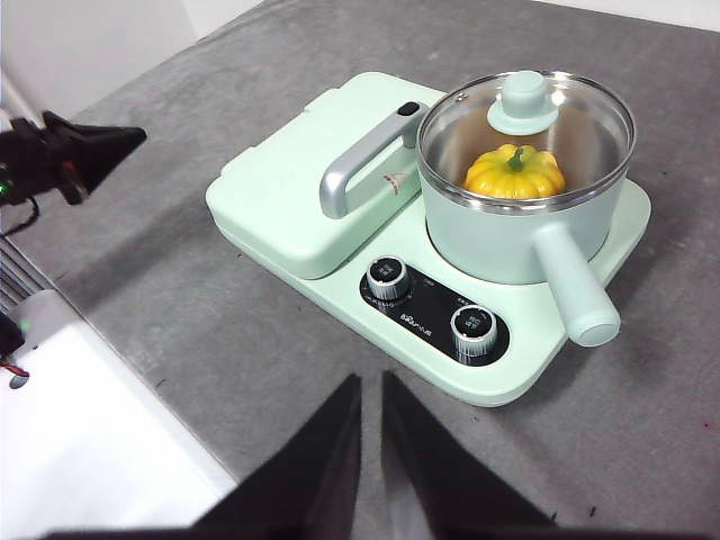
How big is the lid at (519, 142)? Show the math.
Real size: about 15.1 cm
Edge pixels: (419, 142), (635, 142)
Apparent size = 635 - 419 = 216 px
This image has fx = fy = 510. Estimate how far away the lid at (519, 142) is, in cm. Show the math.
Distance = focal length * real size / apparent size = 510 * 15.1 / 216 = 35.7 cm
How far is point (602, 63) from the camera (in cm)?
66.1
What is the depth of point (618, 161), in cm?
35.6
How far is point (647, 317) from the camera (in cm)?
42.7
